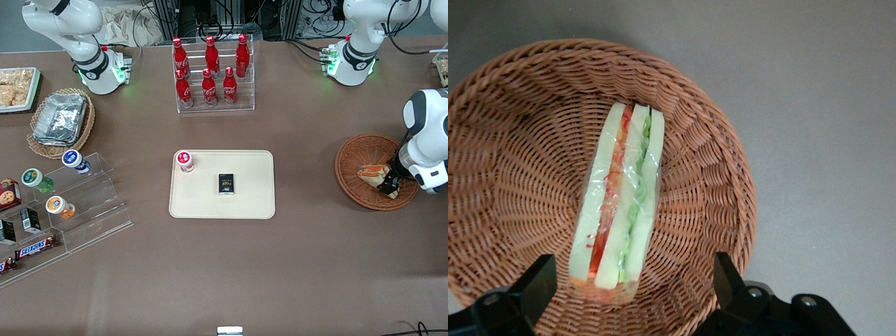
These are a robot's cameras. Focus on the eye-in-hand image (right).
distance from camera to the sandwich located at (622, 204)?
196 mm
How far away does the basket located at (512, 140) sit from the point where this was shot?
256 mm
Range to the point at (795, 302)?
104 mm
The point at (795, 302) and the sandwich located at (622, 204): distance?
127 mm
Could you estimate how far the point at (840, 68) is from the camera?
262 mm
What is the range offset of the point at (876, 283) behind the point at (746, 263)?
57 mm
